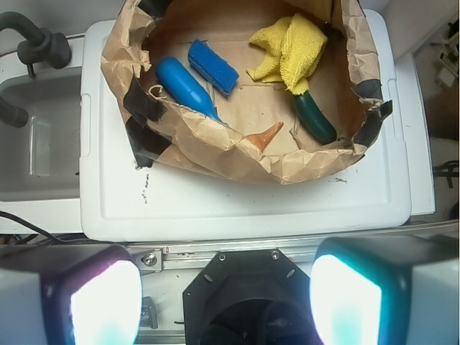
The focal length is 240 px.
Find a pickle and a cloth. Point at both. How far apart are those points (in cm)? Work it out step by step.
Pickle: at (315, 119), depth ≈ 27.8 cm
Cloth: at (291, 49), depth ≈ 25.8 cm
Difference across the image ≈ 8.2 cm
Depth difference = 27.8 - 25.8 = 2.0 cm
Distance = √(difference across the image² + depth difference²) = √(8.2² + 2.0²) = 8.4 cm
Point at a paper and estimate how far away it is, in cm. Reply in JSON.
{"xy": [215, 136], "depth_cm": 18.5}
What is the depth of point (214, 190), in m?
0.300
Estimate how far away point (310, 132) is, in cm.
29.5
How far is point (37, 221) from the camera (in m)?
0.328
